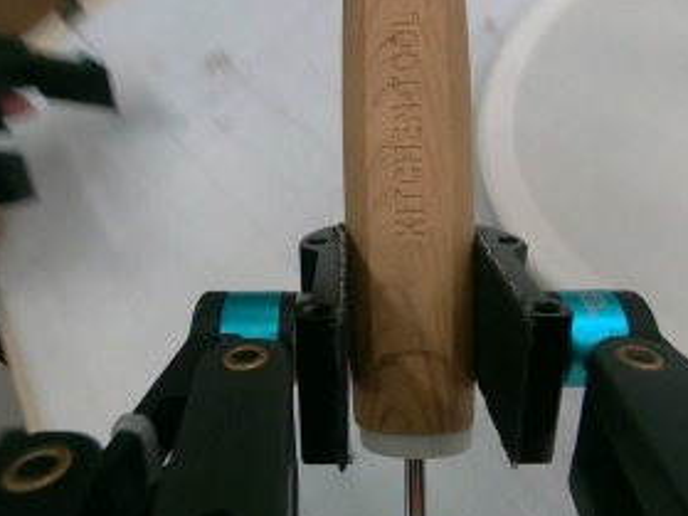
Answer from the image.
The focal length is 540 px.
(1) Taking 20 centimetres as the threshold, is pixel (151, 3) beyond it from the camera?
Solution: Yep.
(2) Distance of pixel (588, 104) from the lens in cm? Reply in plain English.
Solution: Roughly 18.1 centimetres.
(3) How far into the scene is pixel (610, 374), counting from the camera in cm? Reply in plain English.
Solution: Approximately 6.5 centimetres.
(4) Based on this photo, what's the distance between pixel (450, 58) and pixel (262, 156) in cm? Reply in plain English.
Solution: Best guess: 18.2 centimetres.
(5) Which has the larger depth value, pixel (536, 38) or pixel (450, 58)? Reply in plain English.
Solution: That's pixel (536, 38).
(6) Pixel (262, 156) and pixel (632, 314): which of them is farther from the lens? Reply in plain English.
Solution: Pixel (262, 156) is more distant.
